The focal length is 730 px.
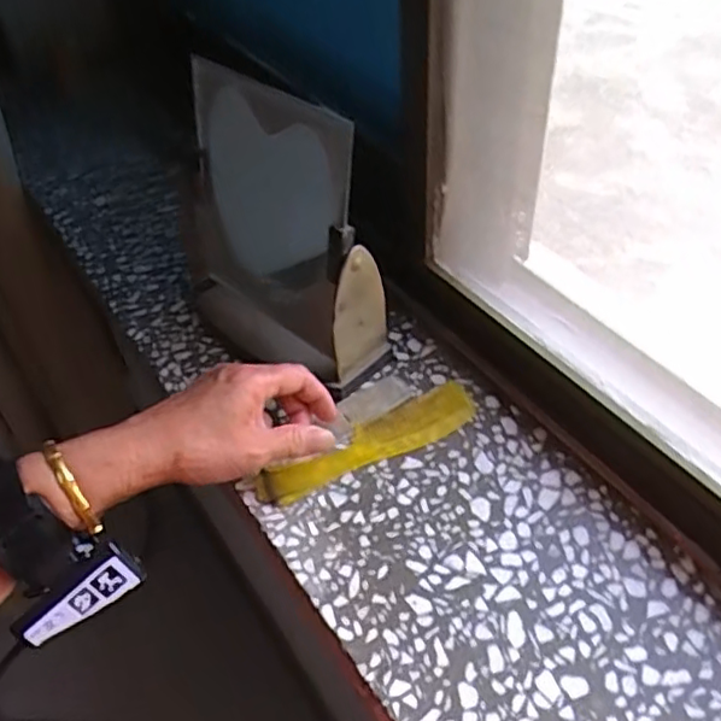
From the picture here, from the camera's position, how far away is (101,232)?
2.210 feet

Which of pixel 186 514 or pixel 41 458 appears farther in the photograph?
pixel 186 514

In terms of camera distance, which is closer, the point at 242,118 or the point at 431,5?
the point at 431,5

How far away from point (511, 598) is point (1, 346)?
0.99 meters

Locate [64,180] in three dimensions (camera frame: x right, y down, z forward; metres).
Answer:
(-0.300, -0.183, 0.738)

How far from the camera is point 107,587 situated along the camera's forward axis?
0.40 m

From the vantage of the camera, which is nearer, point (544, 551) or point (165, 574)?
point (544, 551)

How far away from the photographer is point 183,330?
1.867 ft

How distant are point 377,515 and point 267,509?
0.07m

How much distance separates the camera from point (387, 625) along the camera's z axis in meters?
0.40

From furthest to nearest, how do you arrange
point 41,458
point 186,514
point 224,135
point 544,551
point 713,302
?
point 713,302 → point 186,514 → point 224,135 → point 544,551 → point 41,458

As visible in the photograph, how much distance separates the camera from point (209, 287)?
1.950 ft

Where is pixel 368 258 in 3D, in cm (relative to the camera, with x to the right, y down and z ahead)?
(0.5, -6.5, 46.3)

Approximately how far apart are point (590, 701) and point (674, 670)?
0.05 metres

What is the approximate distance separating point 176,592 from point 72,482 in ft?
3.71

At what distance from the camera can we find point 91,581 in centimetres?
39.8

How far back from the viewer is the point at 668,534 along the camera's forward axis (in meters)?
0.43

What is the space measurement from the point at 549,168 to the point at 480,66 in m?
2.42

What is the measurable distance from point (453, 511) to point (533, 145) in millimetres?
248

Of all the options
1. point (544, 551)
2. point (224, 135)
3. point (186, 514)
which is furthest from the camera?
point (186, 514)

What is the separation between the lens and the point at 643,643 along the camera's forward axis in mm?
385

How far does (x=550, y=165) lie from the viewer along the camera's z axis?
8.838 ft

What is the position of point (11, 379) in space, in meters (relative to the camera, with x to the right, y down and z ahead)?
(-0.578, 0.031, 1.206)
